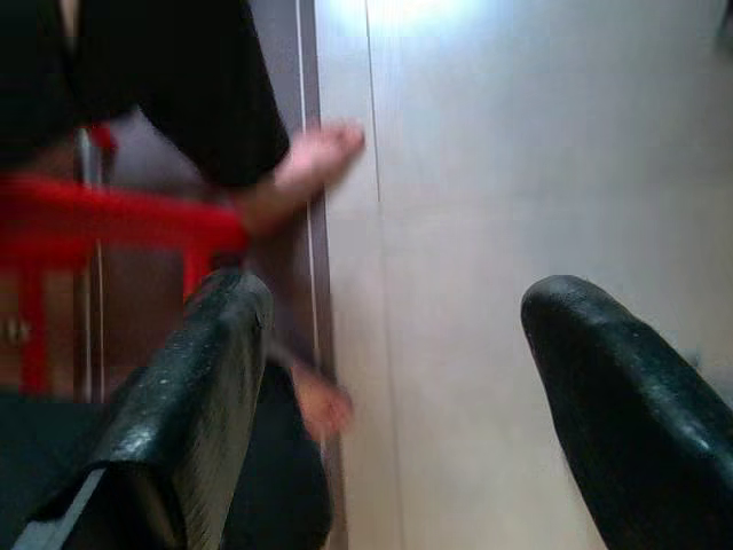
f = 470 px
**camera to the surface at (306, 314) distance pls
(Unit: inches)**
About 28.1 in.

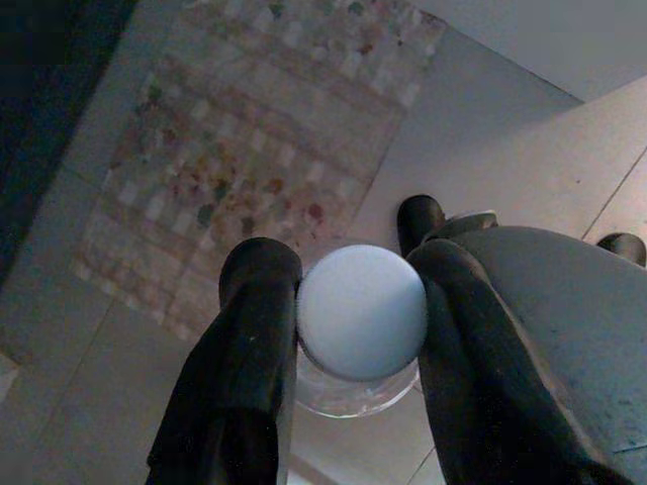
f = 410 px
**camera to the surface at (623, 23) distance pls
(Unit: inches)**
About 15.2 in.

